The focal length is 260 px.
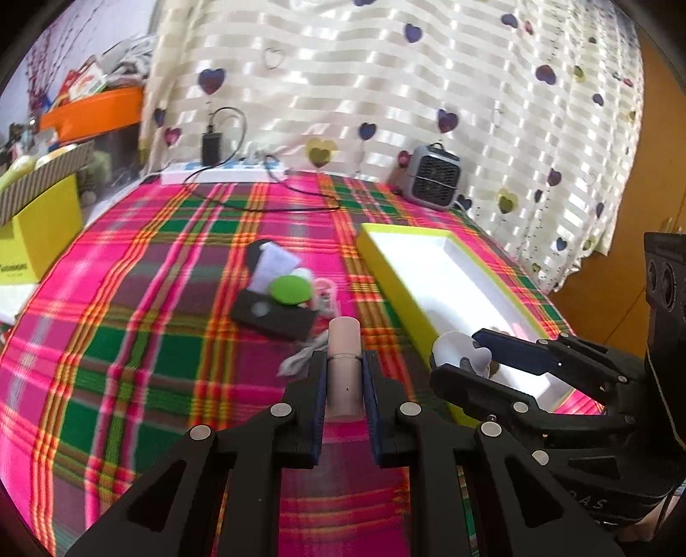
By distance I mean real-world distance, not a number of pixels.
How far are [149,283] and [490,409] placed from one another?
285 millimetres

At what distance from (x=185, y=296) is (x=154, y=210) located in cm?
22.2

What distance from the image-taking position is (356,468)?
13.5cm

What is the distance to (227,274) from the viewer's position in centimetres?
24.4

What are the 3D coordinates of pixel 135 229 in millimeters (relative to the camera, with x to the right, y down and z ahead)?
(-281, -84, 270)

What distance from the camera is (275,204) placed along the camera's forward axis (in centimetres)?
39.0

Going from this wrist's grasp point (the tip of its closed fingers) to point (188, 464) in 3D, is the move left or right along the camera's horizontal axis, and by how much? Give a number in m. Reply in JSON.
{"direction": "left", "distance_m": 0.041}

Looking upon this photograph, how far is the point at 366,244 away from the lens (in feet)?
0.985

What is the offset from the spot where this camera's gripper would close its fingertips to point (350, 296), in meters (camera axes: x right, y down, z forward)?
(0.008, -0.030, 0.127)

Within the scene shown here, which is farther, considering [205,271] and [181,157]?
[181,157]

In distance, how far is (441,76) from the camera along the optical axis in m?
0.420

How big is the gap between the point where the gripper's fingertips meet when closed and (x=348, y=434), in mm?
62

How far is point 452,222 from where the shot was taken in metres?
0.513

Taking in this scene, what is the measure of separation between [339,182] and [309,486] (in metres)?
0.550

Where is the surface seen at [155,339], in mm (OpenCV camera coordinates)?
(-148, 38, 169)

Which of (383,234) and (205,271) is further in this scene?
(383,234)

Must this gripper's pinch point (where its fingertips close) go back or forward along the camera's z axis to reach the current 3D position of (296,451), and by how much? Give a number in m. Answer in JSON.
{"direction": "back", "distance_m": 0.066}

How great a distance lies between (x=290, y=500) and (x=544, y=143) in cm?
85.7

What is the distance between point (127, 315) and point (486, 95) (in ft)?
2.503

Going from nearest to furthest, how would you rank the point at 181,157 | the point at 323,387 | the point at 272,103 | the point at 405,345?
the point at 323,387
the point at 405,345
the point at 272,103
the point at 181,157

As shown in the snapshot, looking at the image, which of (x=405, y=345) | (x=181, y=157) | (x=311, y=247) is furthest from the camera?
(x=181, y=157)

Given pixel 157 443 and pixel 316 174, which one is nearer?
pixel 157 443

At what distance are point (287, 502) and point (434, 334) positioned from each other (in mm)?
157

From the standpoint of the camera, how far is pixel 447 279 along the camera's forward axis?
32.0 cm

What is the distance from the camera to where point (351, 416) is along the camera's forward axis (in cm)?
10.6

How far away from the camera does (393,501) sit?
120mm

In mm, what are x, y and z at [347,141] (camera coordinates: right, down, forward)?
(11, -334, 520)
